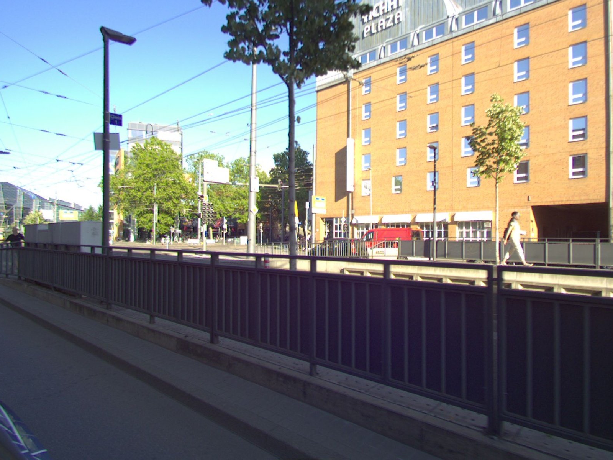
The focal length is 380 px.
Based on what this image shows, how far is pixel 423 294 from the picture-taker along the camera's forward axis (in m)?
9.44

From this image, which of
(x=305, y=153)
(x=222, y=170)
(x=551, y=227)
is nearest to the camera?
(x=222, y=170)

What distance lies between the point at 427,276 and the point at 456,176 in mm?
25481

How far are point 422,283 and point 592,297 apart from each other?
13.8ft

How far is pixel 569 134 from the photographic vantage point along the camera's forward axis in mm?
28990

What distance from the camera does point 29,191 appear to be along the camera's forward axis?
43923 millimetres

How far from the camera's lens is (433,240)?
1586 cm

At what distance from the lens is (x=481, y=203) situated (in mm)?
33294

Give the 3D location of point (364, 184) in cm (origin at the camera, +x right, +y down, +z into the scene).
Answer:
(645, -490, 4203)

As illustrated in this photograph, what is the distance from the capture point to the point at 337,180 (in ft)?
147

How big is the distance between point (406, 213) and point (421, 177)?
12.2ft

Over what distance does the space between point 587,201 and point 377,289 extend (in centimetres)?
2623

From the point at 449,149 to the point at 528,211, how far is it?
8.81 meters

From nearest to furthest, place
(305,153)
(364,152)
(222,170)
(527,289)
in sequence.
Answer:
(527,289) → (222,170) → (364,152) → (305,153)

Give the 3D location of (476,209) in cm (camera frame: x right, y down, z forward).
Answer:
(1501, -179, 3362)

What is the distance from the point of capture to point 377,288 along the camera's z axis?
10417 millimetres

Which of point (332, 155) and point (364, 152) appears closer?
point (364, 152)

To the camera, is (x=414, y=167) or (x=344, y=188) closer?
(x=414, y=167)

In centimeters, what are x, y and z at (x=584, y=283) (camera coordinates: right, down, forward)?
(693, 129, 945)

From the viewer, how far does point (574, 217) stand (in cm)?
4003

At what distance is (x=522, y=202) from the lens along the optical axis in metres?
31.0

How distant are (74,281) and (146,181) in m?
74.9

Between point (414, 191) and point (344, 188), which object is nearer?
point (414, 191)
